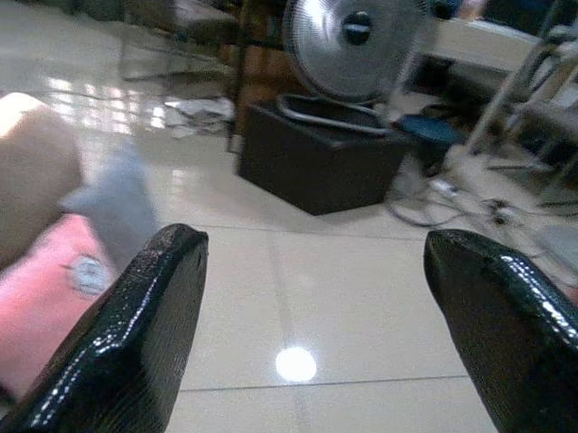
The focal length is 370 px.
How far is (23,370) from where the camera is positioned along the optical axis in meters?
0.523

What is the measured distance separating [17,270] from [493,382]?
24.89 inches

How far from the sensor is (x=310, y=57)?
1153mm

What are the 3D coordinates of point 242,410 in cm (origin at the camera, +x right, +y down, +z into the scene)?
(-9.7, 41.6, 77.8)

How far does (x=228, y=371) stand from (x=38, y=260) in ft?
1.528

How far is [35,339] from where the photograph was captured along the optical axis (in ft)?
1.736

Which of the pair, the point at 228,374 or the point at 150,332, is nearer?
the point at 150,332

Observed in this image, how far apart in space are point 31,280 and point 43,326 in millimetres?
69

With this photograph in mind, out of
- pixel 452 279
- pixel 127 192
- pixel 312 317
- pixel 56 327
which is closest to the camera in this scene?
pixel 452 279

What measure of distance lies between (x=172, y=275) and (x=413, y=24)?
1249 mm

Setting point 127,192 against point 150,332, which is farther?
point 127,192

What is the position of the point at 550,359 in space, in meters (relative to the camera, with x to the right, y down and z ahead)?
(0.043, 0.024, 0.060)

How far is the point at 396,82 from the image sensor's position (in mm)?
1176

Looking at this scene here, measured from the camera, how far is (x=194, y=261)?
8.7 centimetres

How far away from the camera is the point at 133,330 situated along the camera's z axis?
60mm

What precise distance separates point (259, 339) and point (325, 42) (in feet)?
2.912

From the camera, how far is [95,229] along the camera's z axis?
66.1 centimetres

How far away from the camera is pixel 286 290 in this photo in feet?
3.407

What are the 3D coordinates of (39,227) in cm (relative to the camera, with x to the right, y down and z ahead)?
(-42.8, 2.3, 63.1)

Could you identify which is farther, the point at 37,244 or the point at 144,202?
the point at 144,202

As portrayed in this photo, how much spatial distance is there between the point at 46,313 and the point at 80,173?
36.0cm

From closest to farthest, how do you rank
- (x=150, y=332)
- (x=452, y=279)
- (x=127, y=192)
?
1. (x=150, y=332)
2. (x=452, y=279)
3. (x=127, y=192)

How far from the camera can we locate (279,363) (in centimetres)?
87.4
